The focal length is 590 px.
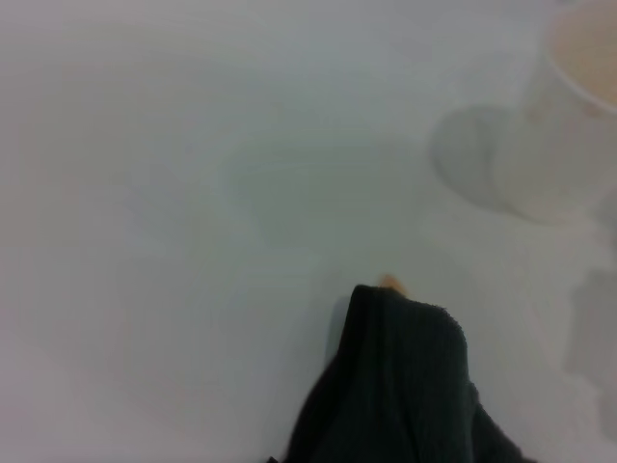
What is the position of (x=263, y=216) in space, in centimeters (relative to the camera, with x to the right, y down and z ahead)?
(-1.7, -0.8, 26.1)

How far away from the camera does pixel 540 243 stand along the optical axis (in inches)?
10.69

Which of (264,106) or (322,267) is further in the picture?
(264,106)

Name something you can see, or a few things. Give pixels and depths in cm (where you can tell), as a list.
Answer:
- cup (578, 107): 22.1 cm
- rag (395, 387)

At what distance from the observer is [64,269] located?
0.773 ft

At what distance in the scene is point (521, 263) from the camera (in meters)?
0.264

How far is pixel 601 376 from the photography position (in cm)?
23.8

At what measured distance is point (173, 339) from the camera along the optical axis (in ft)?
0.737

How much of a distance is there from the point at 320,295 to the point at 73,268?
10.0 centimetres

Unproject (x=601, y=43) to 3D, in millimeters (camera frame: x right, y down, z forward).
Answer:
(126, -81, 251)

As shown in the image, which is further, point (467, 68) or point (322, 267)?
point (467, 68)

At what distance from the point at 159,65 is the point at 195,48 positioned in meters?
0.023

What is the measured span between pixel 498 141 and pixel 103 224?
0.652 ft

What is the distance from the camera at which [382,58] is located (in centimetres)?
33.1

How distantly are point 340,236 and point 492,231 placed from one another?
0.071 m

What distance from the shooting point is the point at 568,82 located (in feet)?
0.718

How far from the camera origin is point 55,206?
0.824 feet

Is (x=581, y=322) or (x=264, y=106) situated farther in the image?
(x=264, y=106)
